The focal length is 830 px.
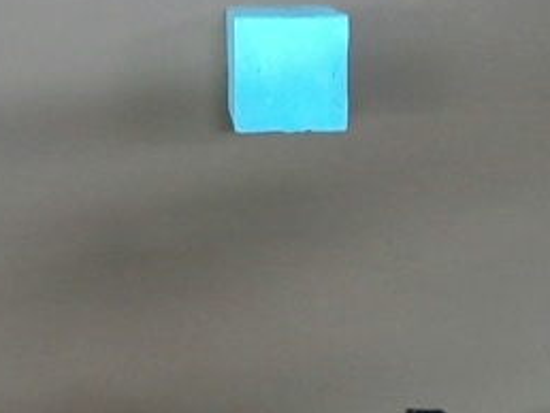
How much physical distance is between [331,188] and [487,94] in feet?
0.361

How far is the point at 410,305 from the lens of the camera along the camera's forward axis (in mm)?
542

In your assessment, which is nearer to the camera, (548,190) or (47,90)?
(47,90)

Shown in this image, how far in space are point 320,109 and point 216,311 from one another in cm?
16.1

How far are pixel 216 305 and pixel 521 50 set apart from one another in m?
0.243

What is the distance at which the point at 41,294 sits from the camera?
50.6cm

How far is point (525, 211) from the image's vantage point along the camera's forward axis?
0.533 m

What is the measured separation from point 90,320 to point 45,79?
15.3 cm

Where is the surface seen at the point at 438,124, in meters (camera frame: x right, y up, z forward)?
(0.098, 0.051, 0.508)

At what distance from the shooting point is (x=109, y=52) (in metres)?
0.467

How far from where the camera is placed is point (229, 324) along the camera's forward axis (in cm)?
52.9

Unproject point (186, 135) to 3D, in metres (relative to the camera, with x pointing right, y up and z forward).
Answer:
(-0.053, 0.043, 0.488)

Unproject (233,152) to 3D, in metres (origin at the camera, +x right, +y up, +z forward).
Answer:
(-0.025, 0.033, 0.495)

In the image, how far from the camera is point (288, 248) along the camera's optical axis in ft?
1.703

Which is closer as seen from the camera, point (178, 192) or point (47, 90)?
point (47, 90)

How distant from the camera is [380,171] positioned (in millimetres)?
512

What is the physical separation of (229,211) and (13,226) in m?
0.130

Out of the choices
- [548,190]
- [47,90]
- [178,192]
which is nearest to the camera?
[47,90]

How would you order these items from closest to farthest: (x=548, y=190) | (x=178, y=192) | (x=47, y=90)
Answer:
(x=47, y=90) → (x=178, y=192) → (x=548, y=190)

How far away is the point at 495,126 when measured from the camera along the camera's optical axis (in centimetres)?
51.3

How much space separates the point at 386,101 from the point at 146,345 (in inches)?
8.39

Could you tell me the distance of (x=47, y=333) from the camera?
51.5 cm

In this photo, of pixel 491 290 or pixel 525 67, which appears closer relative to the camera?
pixel 525 67
